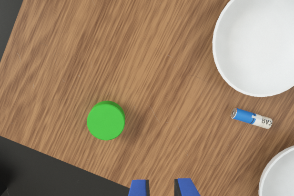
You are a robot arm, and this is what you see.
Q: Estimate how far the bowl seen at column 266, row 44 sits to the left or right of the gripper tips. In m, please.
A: 0.142 m to the right
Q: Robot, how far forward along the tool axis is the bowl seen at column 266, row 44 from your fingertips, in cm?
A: Approx. 20.7 cm
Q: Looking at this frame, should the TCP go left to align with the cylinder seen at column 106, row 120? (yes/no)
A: Yes
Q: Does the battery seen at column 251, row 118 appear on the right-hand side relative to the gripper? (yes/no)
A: Yes
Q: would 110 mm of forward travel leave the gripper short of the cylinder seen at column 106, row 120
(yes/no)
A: Yes
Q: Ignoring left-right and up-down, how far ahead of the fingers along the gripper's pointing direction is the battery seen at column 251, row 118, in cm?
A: Approx. 19.2 cm
